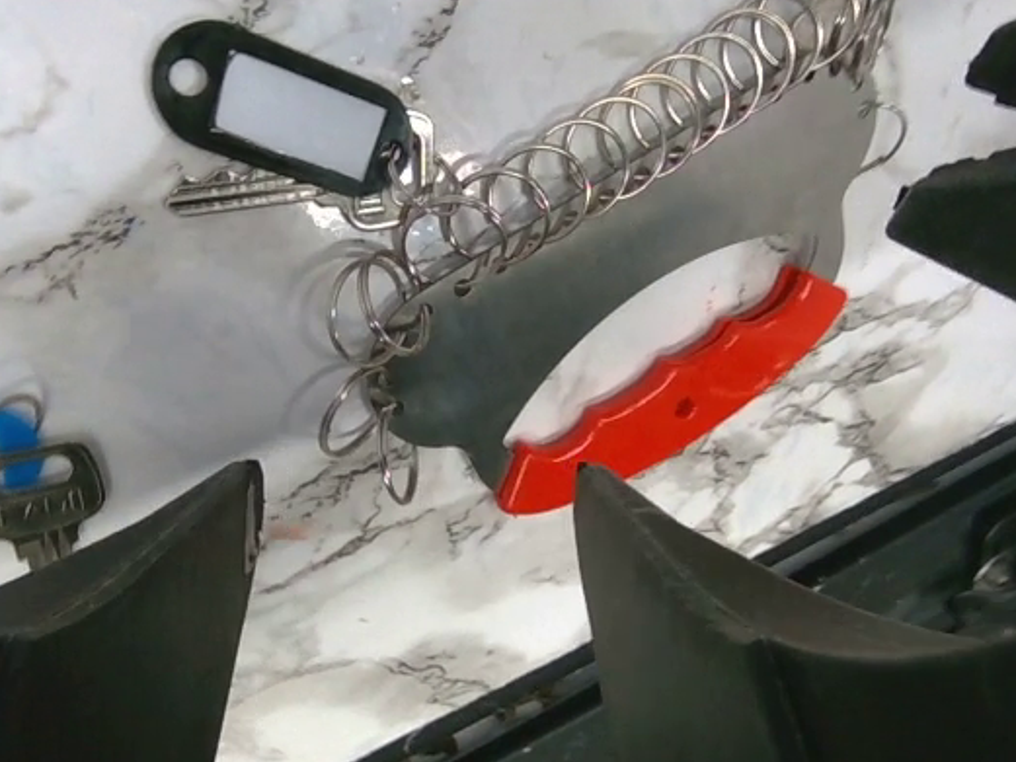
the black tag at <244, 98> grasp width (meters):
0.021
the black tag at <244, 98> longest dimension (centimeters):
4.9
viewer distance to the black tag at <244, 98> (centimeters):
13.7
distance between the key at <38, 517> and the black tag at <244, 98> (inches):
3.6
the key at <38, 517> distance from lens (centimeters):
15.2
